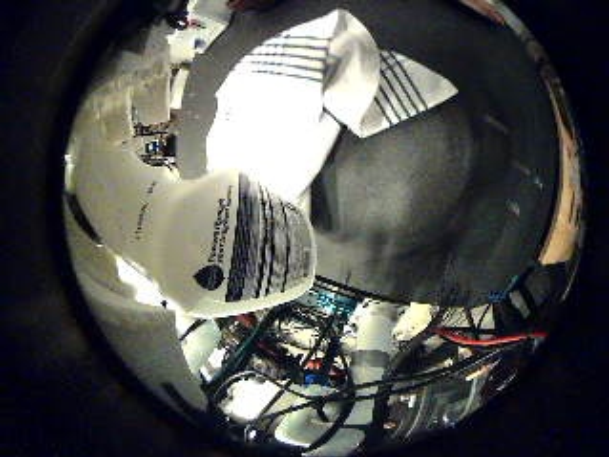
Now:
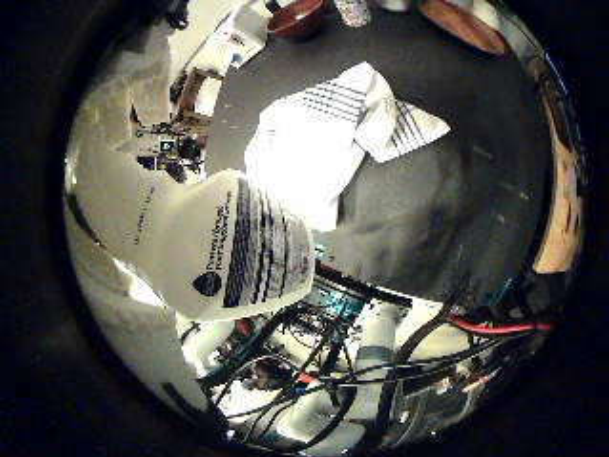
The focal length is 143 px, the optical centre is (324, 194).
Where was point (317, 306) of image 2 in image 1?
[309, 306]
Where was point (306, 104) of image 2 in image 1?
[255, 69]
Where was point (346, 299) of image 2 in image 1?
[337, 298]
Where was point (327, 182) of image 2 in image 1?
[293, 170]
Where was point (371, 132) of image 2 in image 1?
[345, 94]
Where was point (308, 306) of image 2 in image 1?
[300, 306]
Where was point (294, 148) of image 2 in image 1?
[252, 129]
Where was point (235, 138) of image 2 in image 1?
[200, 128]
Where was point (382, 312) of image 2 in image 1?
[377, 310]
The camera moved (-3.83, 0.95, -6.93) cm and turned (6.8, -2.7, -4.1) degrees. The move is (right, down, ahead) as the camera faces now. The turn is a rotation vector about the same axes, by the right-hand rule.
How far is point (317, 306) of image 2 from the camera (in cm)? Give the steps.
Same point in image 1: (309, 306)
Lens distortion: too large to triangulate
Estimated depth ≈ 42.9 cm
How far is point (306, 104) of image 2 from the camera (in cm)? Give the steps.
Same point in image 1: (255, 69)
Lens distortion: too large to triangulate
Estimated depth ≈ 22.4 cm
